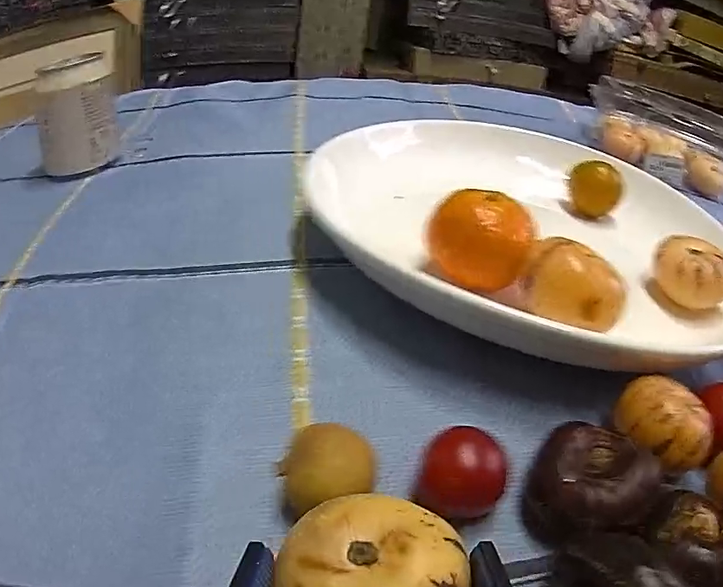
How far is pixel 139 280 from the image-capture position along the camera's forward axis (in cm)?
24.2

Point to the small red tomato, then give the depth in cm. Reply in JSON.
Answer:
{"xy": [461, 473], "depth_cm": 13.8}

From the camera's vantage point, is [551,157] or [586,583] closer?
[586,583]

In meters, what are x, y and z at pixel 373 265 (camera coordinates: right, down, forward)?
(0.004, -0.011, 0.198)

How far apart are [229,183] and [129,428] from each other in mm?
208

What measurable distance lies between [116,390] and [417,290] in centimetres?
11.7

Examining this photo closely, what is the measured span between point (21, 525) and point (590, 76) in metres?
1.49

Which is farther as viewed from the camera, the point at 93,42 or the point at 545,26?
the point at 545,26

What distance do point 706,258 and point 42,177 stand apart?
0.45m

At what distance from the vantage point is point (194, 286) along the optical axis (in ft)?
0.78

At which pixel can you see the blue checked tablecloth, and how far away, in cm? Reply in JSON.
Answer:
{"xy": [67, 395], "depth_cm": 17.9}

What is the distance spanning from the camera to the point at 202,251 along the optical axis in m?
0.27

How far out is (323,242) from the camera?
275mm

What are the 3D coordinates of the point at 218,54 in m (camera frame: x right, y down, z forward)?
(-0.351, -0.622, 1.223)

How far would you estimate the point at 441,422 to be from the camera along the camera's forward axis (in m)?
0.18

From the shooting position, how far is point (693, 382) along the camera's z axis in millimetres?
210

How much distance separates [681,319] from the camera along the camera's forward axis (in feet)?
0.78

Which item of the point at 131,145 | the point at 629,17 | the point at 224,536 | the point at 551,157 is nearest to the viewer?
the point at 224,536

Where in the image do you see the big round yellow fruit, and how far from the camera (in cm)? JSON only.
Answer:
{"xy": [372, 585], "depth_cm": 9.4}

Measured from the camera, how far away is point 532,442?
0.572 ft
